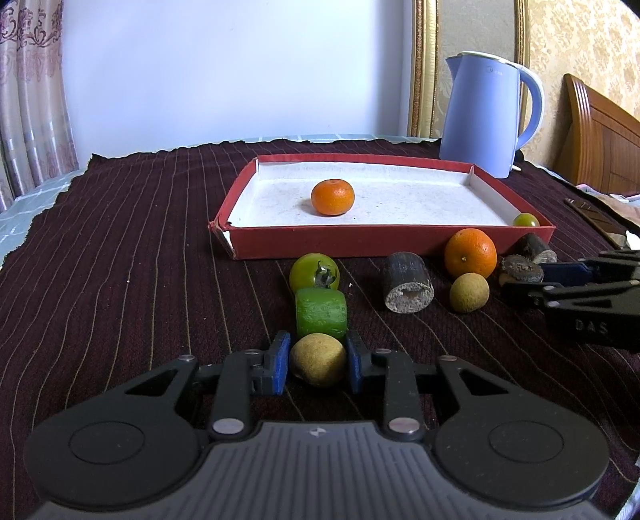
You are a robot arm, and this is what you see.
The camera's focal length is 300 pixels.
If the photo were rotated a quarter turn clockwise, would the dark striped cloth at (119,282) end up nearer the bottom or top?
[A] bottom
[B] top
B

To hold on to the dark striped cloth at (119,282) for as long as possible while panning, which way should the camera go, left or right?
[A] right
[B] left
B

